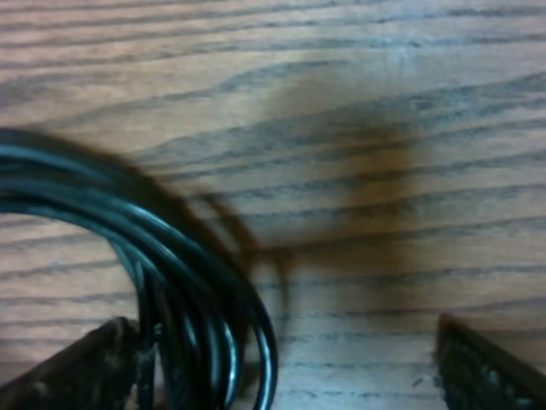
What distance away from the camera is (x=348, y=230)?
0.097m

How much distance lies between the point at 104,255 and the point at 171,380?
0.042m

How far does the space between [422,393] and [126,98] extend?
0.115 m

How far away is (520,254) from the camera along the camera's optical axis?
0.293ft

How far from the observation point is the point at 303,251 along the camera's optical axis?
100 mm

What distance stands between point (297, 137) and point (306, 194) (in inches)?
0.59

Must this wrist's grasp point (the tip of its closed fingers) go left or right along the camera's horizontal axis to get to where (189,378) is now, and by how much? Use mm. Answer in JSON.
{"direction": "left", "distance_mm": 29}

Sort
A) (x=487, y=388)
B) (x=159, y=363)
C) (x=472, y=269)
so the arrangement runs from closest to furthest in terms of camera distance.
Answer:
1. (x=487, y=388)
2. (x=472, y=269)
3. (x=159, y=363)

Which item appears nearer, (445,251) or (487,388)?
(487,388)

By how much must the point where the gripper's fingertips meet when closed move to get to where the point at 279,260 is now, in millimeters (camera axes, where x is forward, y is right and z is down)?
(7, -4, -19)

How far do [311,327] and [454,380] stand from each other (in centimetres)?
3.8

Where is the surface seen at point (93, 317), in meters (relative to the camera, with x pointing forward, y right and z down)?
(0.116, -0.055, 0.034)

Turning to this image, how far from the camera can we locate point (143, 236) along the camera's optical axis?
9.9cm

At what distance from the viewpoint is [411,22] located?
0.086 m

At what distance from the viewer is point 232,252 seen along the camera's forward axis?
104mm

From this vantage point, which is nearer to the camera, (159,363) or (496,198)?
(496,198)

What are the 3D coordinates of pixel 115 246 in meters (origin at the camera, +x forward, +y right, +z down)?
(0.108, -0.045, 0.012)

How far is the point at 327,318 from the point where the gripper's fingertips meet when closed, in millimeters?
12

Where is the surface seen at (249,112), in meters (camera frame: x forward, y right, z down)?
(0.097, -0.006, -0.024)

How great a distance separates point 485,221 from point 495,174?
12 mm

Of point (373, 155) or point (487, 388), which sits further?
point (373, 155)

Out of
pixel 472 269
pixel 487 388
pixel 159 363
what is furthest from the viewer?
pixel 159 363

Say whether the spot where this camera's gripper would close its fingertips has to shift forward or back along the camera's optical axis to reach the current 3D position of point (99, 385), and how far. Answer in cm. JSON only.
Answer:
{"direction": "back", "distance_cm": 2.1}

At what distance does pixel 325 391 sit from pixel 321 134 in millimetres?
72

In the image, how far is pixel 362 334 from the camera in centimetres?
10.1

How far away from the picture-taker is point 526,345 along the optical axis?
0.303 feet

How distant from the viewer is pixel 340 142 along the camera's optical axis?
0.094 meters
